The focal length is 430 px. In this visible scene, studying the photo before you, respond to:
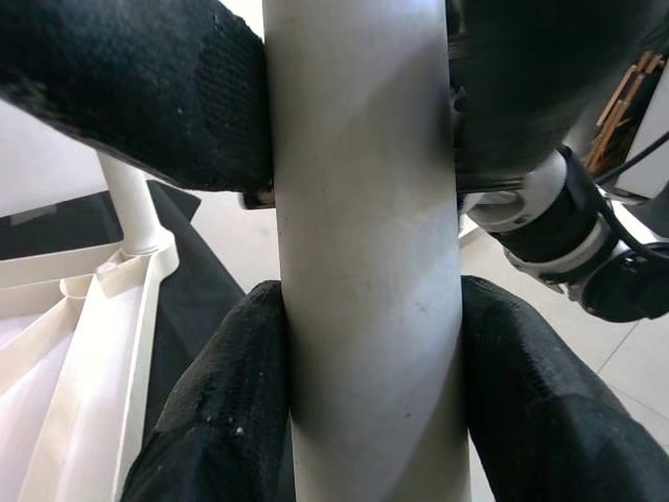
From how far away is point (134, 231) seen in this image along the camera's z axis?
42.0 centimetres

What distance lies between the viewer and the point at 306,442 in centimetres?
8.0

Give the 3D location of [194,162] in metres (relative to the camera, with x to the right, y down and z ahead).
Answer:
(-0.021, -0.013, 0.060)

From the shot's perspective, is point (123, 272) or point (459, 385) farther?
point (123, 272)

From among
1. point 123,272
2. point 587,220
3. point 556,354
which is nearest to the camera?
point 556,354

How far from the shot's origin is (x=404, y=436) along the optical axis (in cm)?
7.6

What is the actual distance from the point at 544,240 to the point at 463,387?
203 mm

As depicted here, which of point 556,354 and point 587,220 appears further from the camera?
point 587,220

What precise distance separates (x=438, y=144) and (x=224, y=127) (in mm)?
36

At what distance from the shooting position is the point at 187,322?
431 millimetres

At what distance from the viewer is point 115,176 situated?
0.390m

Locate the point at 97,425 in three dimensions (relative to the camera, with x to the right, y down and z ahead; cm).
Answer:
(-17.7, 12.3, 30.9)

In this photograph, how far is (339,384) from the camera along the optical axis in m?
0.077

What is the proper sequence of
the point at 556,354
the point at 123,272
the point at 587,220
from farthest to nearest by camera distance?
1. the point at 123,272
2. the point at 587,220
3. the point at 556,354

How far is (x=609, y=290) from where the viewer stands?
27.2 centimetres

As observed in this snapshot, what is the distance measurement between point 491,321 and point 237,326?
46 mm

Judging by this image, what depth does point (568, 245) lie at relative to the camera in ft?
0.834

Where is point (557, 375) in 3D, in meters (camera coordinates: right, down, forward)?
(0.031, 0.017, 0.060)

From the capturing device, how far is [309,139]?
73 mm

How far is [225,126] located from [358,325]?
0.039 m

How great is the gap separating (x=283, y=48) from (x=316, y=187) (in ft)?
0.082

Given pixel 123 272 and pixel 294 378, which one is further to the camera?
pixel 123 272
